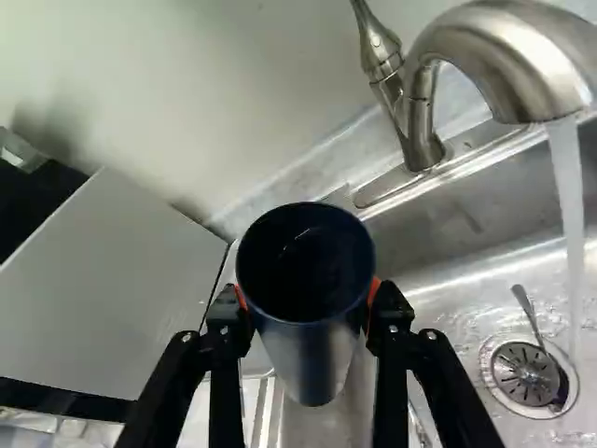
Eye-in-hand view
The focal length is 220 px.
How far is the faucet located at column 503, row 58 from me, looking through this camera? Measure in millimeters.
Approx. 104 millimeters.
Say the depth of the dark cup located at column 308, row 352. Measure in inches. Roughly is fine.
Approx. 4 inches.
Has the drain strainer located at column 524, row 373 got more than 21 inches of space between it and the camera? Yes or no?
No.
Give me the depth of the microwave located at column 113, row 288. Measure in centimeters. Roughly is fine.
Approx. 35 centimeters.
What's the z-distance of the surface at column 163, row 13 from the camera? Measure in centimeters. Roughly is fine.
Approx. 31 centimeters.
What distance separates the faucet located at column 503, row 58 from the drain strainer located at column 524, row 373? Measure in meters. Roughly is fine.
Approx. 0.42 meters.
